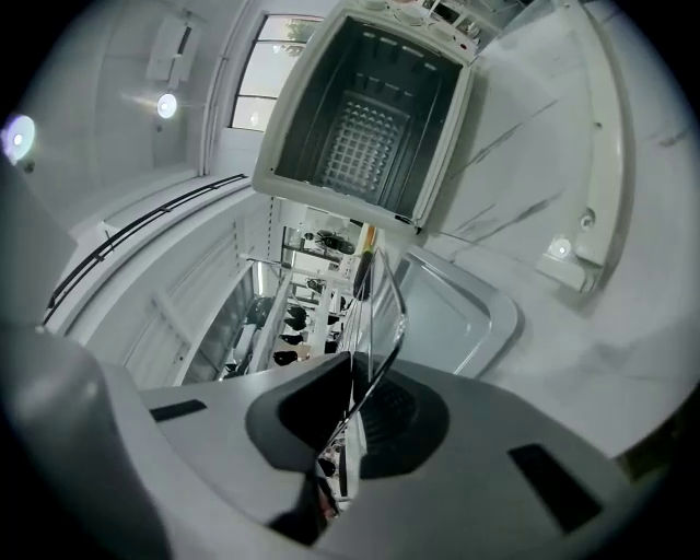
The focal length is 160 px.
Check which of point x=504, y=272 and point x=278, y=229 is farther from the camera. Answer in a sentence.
Point x=278, y=229 is the more distant one.

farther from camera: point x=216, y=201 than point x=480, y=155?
Yes

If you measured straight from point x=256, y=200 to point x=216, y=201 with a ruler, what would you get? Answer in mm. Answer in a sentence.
That's roughly 901 millimetres.

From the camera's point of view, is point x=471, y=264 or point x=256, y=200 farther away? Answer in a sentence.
I think point x=256, y=200.

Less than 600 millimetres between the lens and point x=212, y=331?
No

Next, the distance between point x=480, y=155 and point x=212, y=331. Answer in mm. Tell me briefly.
Best guess: 1623 millimetres.

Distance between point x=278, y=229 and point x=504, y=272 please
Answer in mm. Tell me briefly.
About 5456 millimetres apart.

